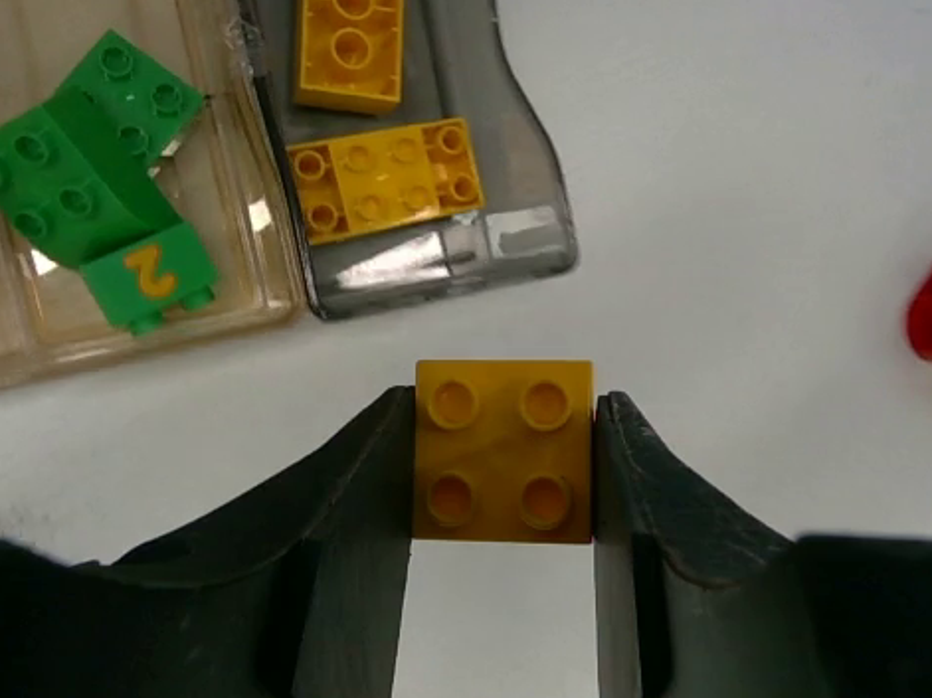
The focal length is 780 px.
**Question:** Which side of the gripper, right or left, faces away from the green brick near <163, 269> in the camera image?
**Answer:** Right

**Question:** If a lamp at the camera lit two equally pale objects, which would get more light, the yellow brick near <501, 426> or the green brick near <163, 269>?
**Answer:** The yellow brick

**Question:** Someone meant to say 'the left one' of the yellow brick near <501, 426> and the green brick near <163, 269>, as the camera sees them, but said 'the right one' by mistake. Which did they intend, the green brick near <163, 269> or the yellow brick near <501, 426>?
**Answer:** The green brick

**Question:** Suppose one were moved onto the camera's line of sight to the other, both keeping their distances. Which of the yellow brick near <501, 426> or the green brick near <163, 269> would do the blocking?
**Answer:** The yellow brick

